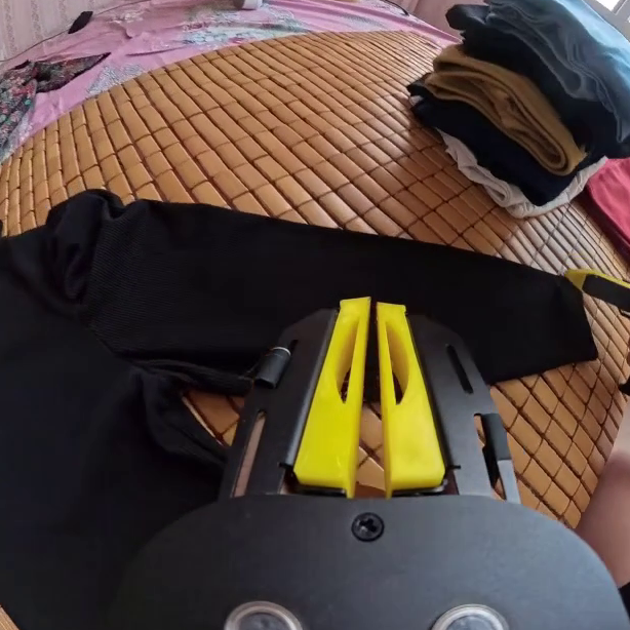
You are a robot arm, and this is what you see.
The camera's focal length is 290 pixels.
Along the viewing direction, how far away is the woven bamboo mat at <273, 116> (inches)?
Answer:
about 12.8 inches
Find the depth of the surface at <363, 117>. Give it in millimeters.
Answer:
about 343 millimeters
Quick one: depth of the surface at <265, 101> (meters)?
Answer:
about 0.336 meters
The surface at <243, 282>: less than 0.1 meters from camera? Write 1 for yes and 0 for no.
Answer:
0
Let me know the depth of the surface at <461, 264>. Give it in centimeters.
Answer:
about 25.7 centimeters
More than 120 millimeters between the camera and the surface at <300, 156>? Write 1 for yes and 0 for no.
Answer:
1
